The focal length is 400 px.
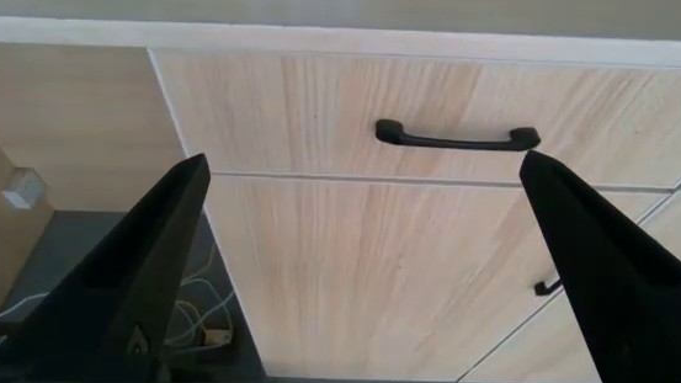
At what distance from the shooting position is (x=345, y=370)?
962 millimetres

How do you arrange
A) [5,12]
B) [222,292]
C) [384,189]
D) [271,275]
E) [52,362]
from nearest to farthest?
[52,362], [5,12], [384,189], [271,275], [222,292]

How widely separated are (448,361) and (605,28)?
791 millimetres

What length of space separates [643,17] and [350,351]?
2.433 feet

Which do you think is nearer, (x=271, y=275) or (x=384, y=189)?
(x=384, y=189)

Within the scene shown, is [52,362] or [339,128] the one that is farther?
[339,128]

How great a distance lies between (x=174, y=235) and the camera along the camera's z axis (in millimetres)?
96

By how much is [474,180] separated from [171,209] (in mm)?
362

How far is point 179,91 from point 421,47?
7.07 inches

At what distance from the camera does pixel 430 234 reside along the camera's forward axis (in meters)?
0.501

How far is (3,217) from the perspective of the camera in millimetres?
1099

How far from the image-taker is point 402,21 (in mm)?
282

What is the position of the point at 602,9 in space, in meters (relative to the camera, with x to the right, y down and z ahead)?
(0.198, -0.138, 0.307)

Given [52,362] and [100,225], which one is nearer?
[52,362]

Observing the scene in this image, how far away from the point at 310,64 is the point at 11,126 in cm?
108.0

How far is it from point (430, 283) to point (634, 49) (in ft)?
1.324

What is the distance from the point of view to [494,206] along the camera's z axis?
17.82 inches

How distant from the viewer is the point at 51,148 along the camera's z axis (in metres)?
1.074

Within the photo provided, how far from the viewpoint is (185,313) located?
3.687 ft

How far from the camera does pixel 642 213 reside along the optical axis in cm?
48.3

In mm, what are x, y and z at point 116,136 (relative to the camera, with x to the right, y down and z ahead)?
(-566, -140, 1031)

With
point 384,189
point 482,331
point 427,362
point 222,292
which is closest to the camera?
point 384,189

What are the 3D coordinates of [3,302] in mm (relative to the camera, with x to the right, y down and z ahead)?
(-915, 301, 1114)
